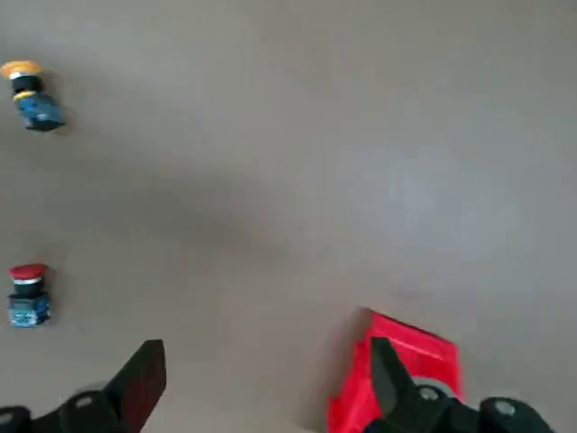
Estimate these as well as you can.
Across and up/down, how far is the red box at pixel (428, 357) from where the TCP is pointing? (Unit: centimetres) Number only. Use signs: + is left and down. (-18.2, 15.2)
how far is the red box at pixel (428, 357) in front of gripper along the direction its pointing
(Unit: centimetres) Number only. 26.4
